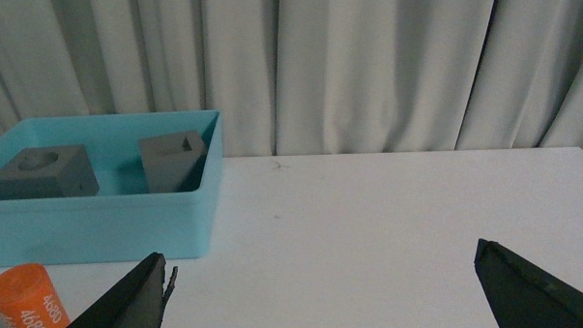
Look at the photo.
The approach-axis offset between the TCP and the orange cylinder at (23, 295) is 153 millimeters.
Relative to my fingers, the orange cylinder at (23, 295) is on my left.
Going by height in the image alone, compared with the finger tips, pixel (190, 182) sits higher.
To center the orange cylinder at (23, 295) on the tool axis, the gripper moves 224 millimeters to the left and 189 millimeters down.
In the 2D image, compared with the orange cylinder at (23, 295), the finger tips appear higher.
